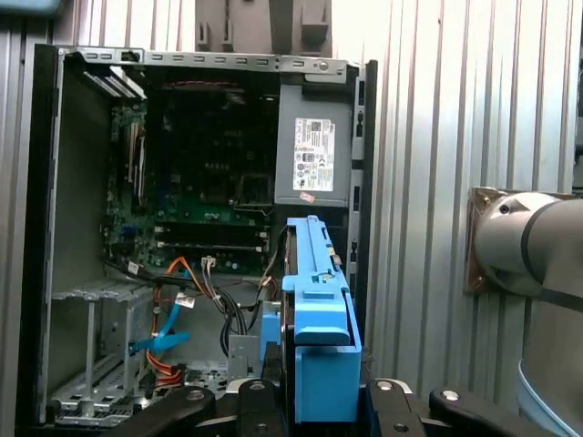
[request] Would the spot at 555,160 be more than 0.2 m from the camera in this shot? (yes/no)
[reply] Yes.
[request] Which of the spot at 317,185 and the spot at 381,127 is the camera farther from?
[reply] spot at 381,127
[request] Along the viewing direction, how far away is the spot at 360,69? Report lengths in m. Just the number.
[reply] 0.380
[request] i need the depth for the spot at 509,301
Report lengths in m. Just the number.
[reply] 0.549
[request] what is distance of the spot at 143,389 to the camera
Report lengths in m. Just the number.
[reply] 0.439
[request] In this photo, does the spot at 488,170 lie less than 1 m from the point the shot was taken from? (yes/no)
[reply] Yes.
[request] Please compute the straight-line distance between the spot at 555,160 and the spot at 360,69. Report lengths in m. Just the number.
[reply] 0.381
